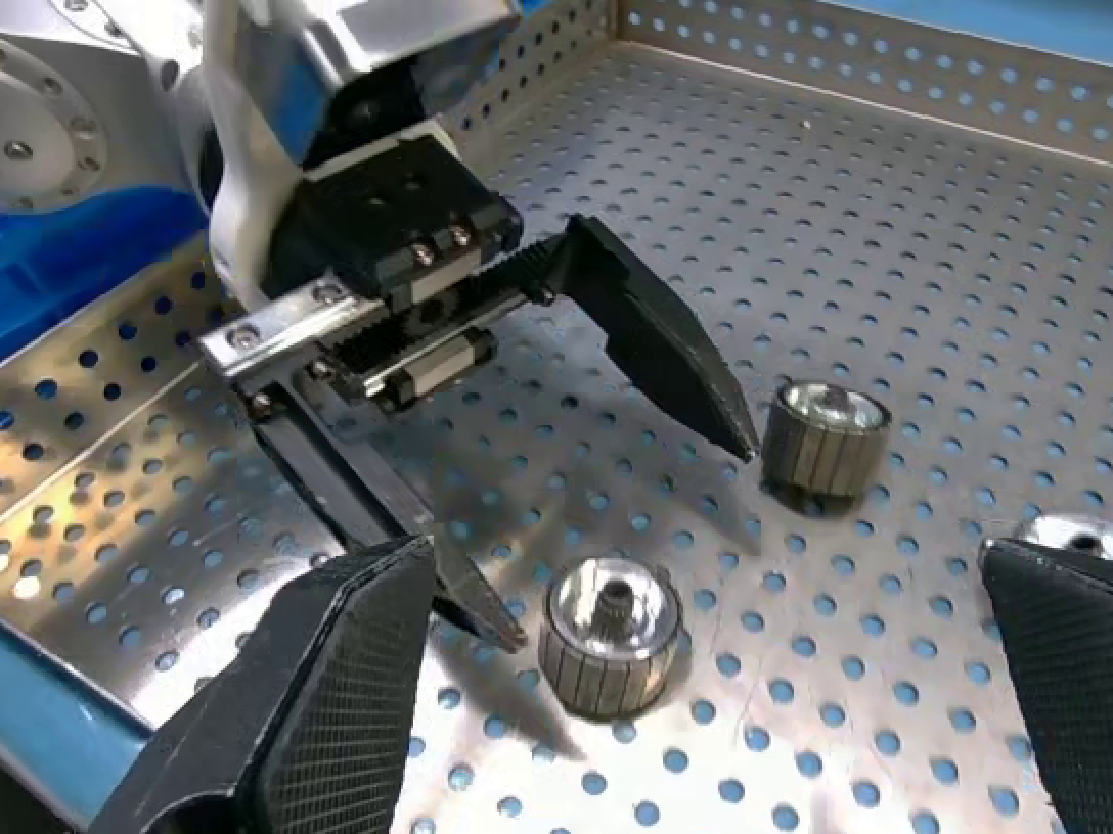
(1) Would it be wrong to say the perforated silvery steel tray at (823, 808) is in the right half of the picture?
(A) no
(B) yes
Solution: (A) no
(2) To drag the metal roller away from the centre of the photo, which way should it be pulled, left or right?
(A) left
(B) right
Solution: (B) right
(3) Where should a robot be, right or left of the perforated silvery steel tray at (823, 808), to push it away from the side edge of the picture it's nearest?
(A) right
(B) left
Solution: (A) right
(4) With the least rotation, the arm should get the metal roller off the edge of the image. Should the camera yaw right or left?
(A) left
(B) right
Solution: (A) left
